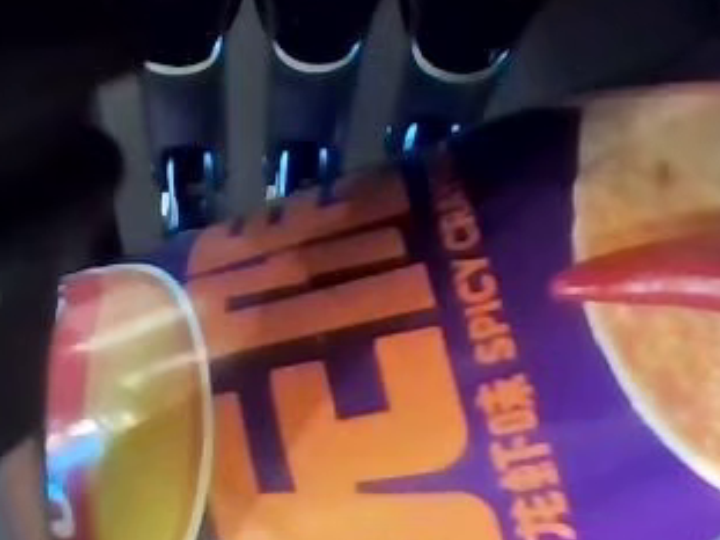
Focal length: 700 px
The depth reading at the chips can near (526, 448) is 8 centimetres.
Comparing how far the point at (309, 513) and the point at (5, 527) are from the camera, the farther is the point at (309, 513).
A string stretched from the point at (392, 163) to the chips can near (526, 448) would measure 4 centimetres.
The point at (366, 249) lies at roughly 9 centimetres from the camera.
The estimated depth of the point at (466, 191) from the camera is 9 centimetres.
